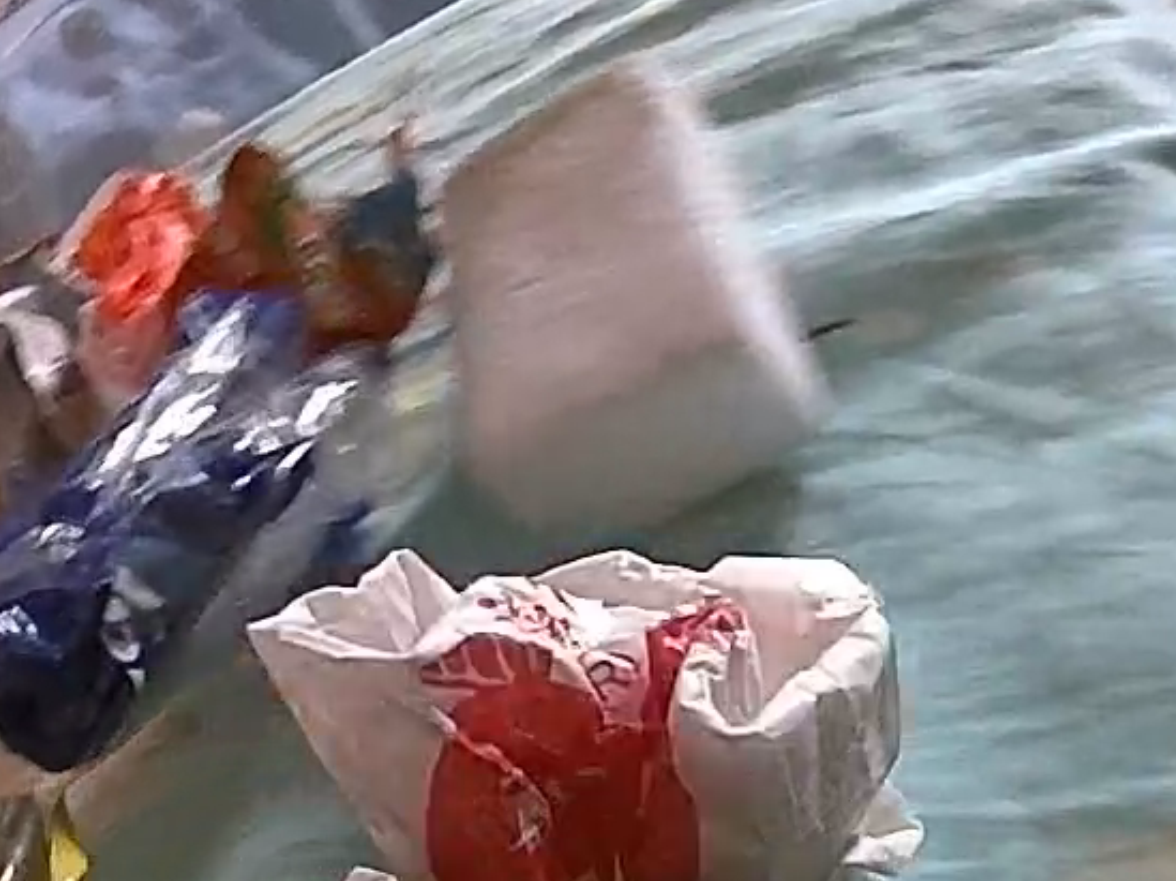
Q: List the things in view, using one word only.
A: Packaging
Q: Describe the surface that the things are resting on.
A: They are on a pale blue-green surface that looks streaked by motion blur.
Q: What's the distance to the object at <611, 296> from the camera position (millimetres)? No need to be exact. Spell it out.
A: one hundred eighty-nine millimetres
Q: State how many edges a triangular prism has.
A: A triangular prism has nine edges.
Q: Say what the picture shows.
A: A motion-blurred view shows a crumpled white bag with red printing, a pale block-like object, and a cluster of colourful items including shiny dark blue wrapping on a pale greenish surface.
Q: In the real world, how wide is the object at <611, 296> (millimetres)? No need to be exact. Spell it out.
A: fifty-two millimetres
